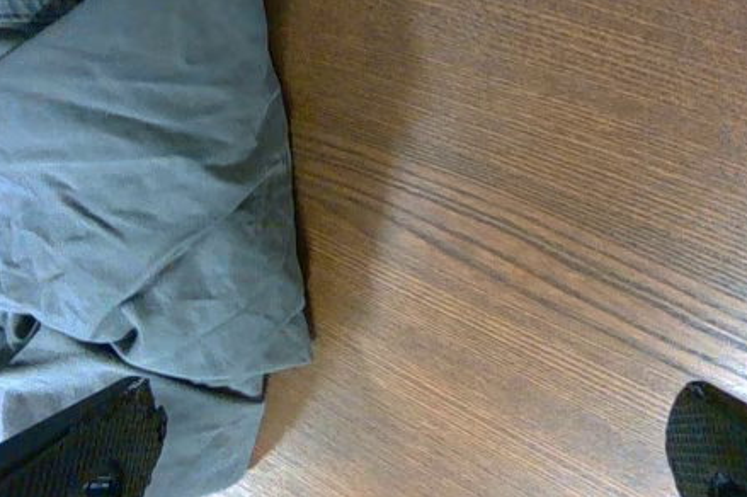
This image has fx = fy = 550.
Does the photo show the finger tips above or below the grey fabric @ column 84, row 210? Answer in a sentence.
In the photo, the finger tips are below the grey fabric @ column 84, row 210.

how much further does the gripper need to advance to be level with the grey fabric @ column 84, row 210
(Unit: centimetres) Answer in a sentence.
The forward offset of the grey fabric @ column 84, row 210 from the gripper's fingertips along the gripper's pointing direction is 13.0 centimetres.

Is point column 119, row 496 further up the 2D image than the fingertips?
No.

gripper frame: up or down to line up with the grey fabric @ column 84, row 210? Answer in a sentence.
In the gripper's own frame, the vertical direction toward the grey fabric @ column 84, row 210 is down.

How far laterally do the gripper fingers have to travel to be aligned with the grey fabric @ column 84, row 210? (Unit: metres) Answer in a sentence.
Compared with the fingertips, the grey fabric @ column 84, row 210 sits off to the side by 0.135 metres to the left.

